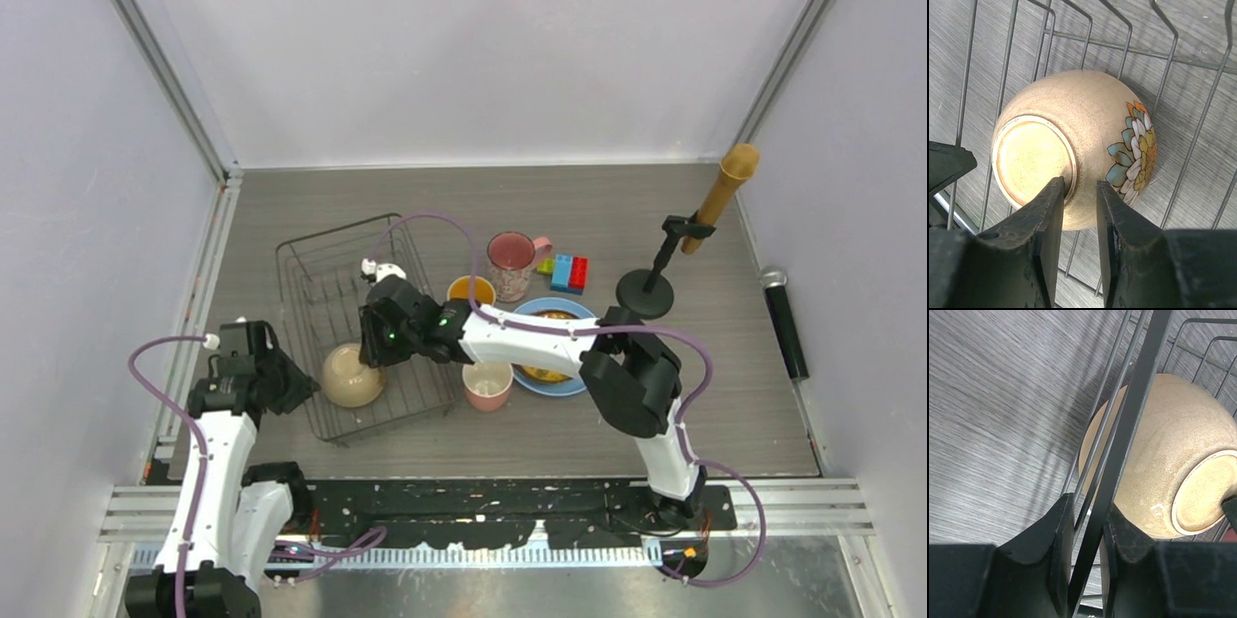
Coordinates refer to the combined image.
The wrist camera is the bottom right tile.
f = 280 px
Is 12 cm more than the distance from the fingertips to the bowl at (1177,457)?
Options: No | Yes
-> Yes
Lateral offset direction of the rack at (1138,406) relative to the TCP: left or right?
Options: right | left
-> right
